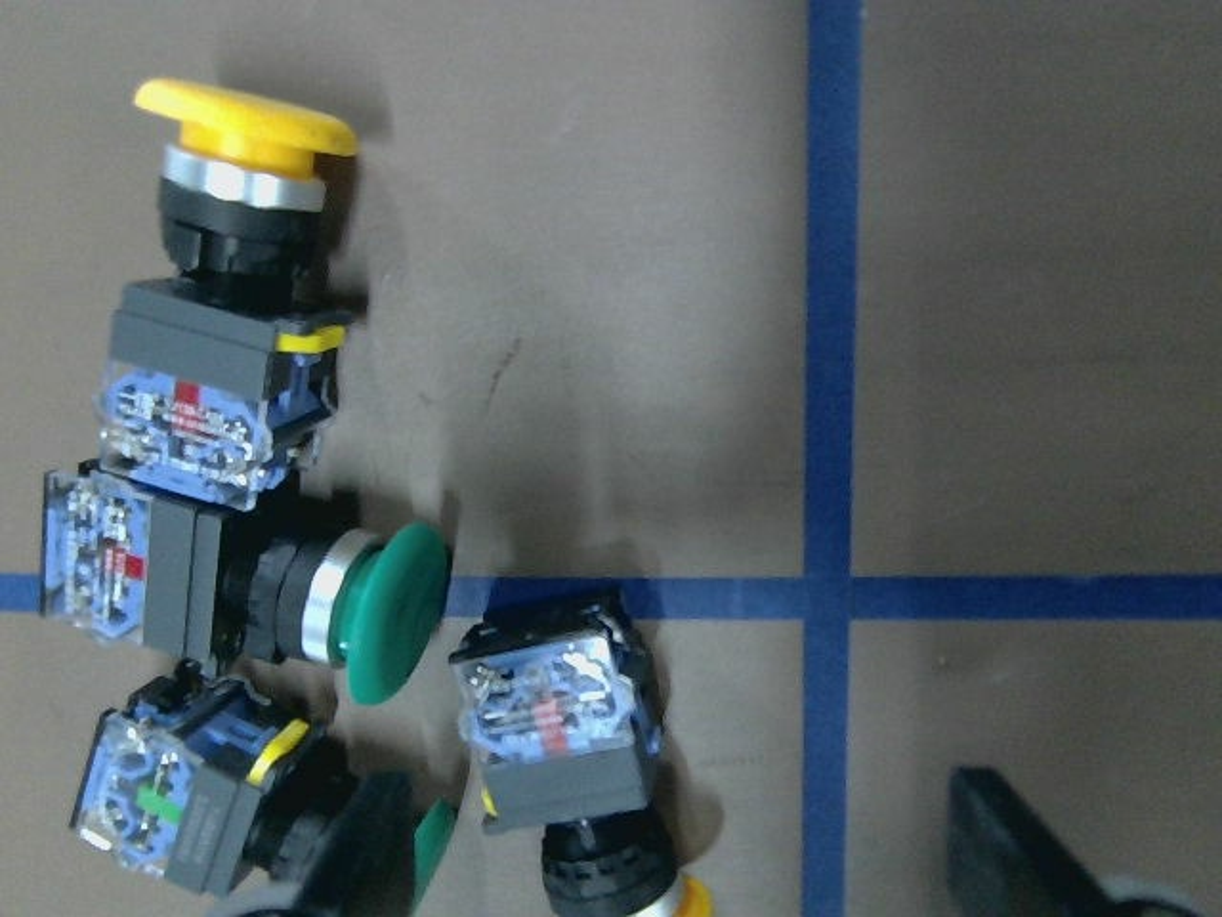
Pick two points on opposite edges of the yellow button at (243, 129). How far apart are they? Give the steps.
True span: about 1.3 cm
Edges: (235, 164), (252, 93)
Apparent span = sqrt((252 - 235)^2 + (164 - 93)^2) = 73 px
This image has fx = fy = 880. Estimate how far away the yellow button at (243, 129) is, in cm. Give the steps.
Distance from the camera = focal length * true span / apparent span = 880 * 1.3 / 73 = 15.7 cm
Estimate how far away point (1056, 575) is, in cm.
18.7
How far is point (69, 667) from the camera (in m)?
0.220
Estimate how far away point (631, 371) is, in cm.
18.8
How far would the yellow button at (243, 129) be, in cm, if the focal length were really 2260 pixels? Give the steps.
Distance from the camera = focal length * true span / apparent span = 2260 * 1.3 / 73 = 40.2 cm
